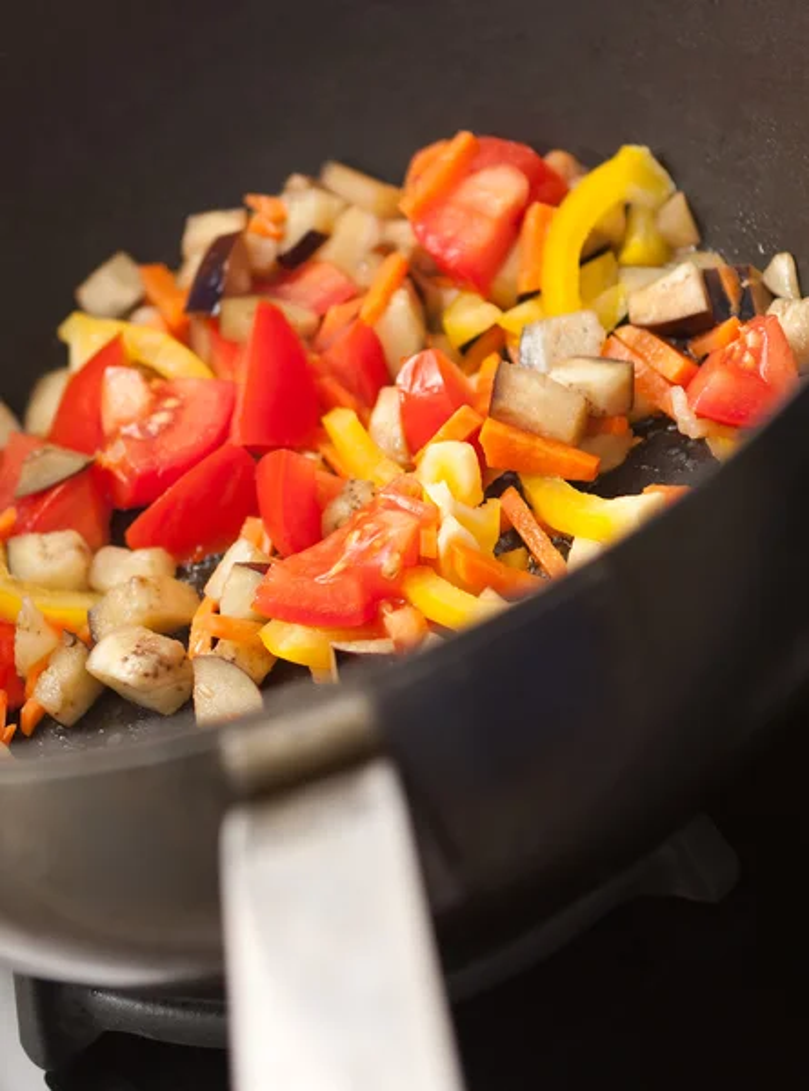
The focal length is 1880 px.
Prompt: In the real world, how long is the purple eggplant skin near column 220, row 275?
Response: Around 2.4 centimetres long.

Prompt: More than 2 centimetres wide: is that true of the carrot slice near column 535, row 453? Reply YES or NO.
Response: NO.

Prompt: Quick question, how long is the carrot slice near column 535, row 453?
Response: Looks like 2.9 centimetres.

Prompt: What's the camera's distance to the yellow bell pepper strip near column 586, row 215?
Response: It's 48.5 centimetres away.

